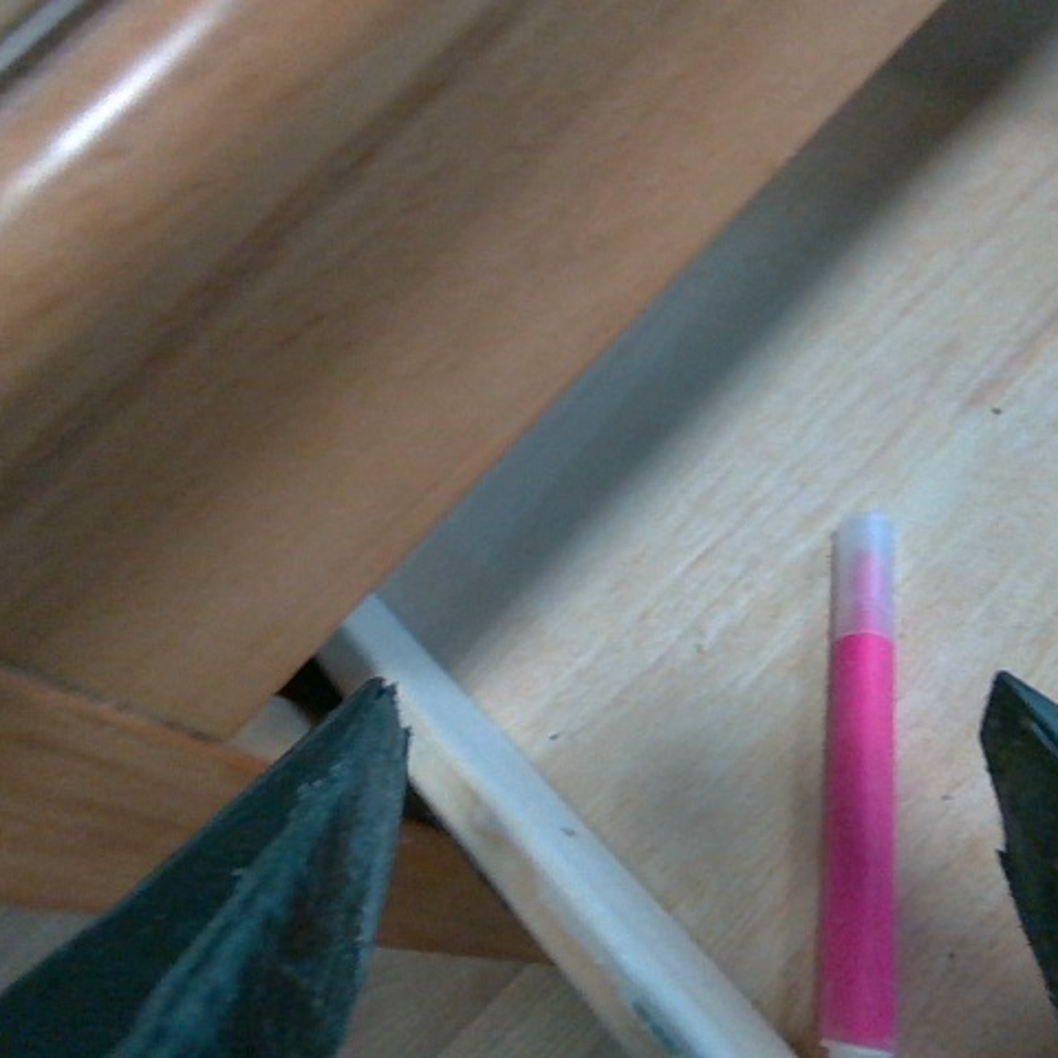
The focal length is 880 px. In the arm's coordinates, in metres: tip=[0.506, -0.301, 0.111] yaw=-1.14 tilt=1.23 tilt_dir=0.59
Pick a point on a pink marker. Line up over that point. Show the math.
Pink marker: at (858, 847)
Spot straight below the gripper: (858, 954)
Offset right in the image ≈ 0.005 m
Offset up in the image ≈ 0.023 m
Image right, in the arm's axes = (cos(yaw), sin(yaw)) = (cos(-1.14), sin(-1.14)) = (0.418, -0.909)
Image up, in the arm's axes = (-sin(yaw), cos(yaw)) = (0.909, 0.418)
Move = offset right · image right + offset up · image up = 0.005 · (0.418, -0.909) + 0.023 · (0.909, 0.418) = (0.023, 0.005) m
Target = tip + move = (0.506, -0.301) + (0.023, 0.005) = (0.529, -0.296) m
Distance to move = √(0.023² + 0.005²) = 0.024 m
Lined up before the move (within 0.02 m)? 0.024 ≥ 0.02, so no
